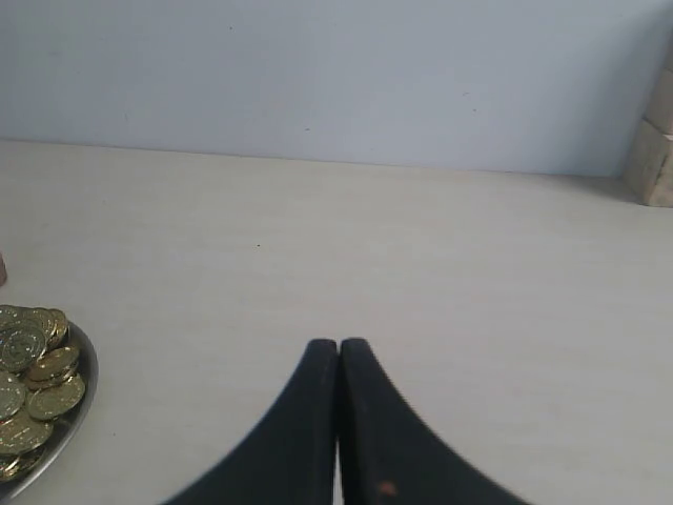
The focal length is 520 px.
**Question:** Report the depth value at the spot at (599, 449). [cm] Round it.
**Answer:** 33

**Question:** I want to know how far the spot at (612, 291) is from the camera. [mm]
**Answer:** 462

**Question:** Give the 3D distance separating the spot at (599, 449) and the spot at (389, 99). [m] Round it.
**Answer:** 0.44

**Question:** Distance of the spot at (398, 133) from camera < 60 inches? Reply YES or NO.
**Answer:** YES

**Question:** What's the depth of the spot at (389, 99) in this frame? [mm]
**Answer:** 632

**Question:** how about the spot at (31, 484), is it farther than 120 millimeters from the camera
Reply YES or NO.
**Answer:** YES

